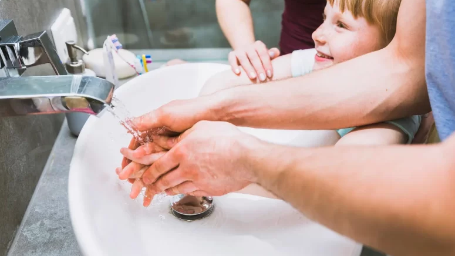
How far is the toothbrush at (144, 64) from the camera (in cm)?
107.0
